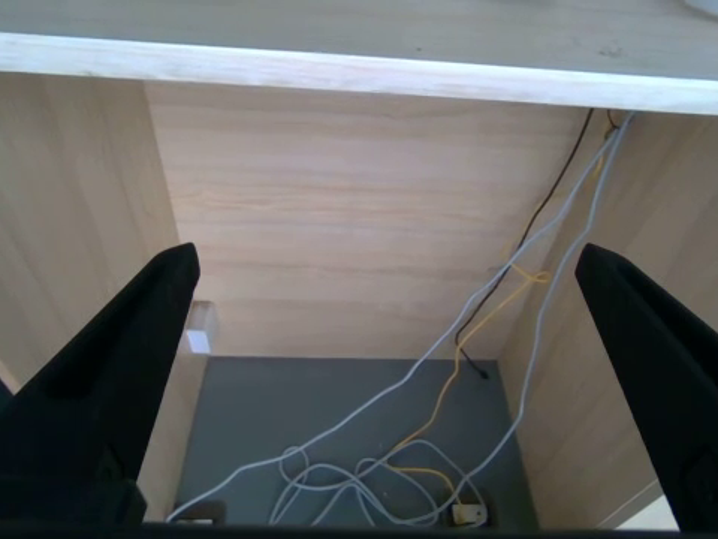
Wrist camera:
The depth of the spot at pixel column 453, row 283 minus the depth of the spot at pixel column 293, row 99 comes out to 29.8 centimetres.
